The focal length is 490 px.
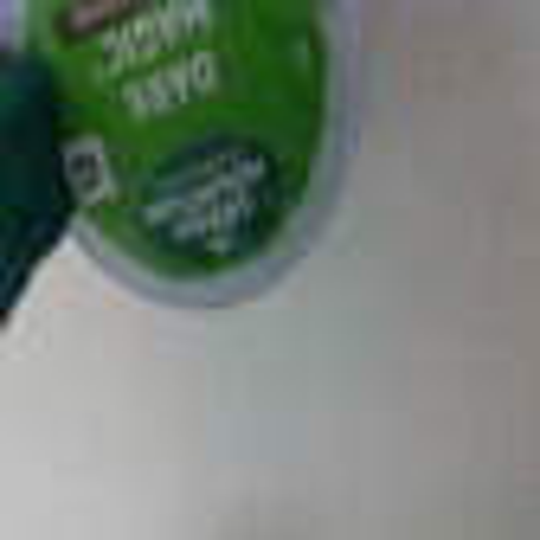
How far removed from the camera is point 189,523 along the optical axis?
278 mm

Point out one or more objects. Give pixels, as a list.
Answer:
- kcup [189,144]
